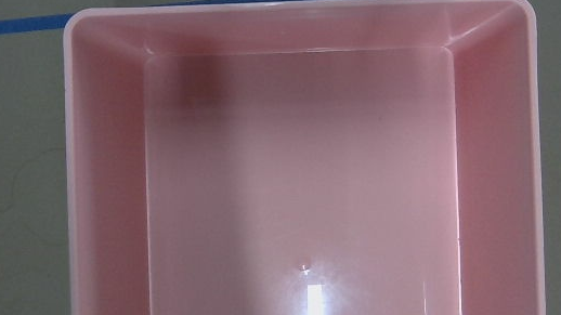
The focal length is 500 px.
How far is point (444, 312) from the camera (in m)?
0.359
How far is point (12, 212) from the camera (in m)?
0.372
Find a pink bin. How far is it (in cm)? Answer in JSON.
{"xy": [307, 182], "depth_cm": 36.2}
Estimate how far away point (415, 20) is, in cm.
29.3
